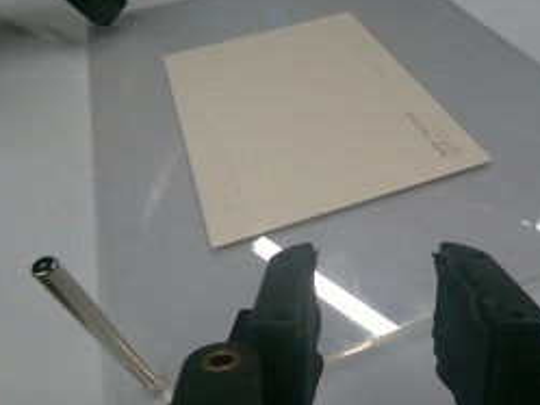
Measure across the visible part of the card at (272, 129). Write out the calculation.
Physical size ≈ 13.2 cm
Edges: (186, 152), (423, 90)
Size in pixels = √((423 − 186)² + (152 − 90)²) = 245 px
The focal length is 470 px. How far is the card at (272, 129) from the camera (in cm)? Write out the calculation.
Distance from the camera = focal length × physical size ÷ size in pixels = 470 × 13.2 ÷ 245 = 25.3 cm
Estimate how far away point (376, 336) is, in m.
0.166
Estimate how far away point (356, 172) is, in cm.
22.2
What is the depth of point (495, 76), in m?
0.266
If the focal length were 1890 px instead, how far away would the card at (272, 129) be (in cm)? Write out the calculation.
Distance from the camera = focal length × physical size ÷ size in pixels = 1890 × 13.2 ÷ 245 = 101.8 cm
